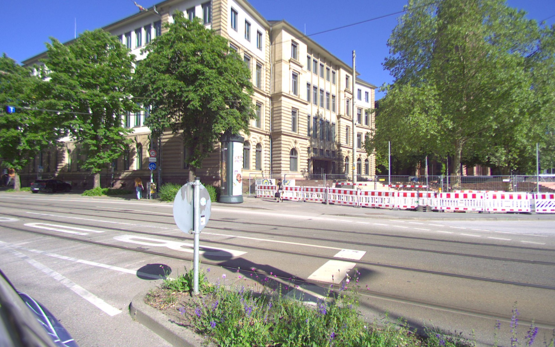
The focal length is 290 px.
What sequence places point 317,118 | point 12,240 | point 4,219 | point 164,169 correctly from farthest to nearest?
point 317,118 → point 164,169 → point 4,219 → point 12,240

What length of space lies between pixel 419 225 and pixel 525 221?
18.5ft

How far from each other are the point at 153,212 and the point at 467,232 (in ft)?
41.1

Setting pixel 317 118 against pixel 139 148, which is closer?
pixel 139 148

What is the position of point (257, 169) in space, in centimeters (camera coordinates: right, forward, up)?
(-177, 3376, 32)

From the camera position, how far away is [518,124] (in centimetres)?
2423

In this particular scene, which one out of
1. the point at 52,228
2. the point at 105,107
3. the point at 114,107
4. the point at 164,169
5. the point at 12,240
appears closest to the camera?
the point at 12,240

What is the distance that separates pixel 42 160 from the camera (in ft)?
143

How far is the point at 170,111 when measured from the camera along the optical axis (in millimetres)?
20898

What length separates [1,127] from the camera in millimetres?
31971

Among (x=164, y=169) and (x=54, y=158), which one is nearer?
(x=164, y=169)

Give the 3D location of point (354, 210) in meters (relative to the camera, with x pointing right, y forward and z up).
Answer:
(4.49, 15.88, -2.02)

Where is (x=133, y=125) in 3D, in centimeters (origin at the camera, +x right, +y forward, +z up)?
(-1595, 3297, 522)

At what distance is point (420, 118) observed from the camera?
24.9 meters

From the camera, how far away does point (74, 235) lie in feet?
25.7

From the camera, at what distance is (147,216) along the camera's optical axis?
12224mm

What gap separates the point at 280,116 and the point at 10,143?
30107 millimetres

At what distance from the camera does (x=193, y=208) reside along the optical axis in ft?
53.6

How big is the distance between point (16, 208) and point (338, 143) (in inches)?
1514

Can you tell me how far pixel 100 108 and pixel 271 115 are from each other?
58.5 feet

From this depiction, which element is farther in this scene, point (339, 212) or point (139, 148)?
point (139, 148)

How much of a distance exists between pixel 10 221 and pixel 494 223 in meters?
18.2

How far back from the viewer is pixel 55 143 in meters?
34.5
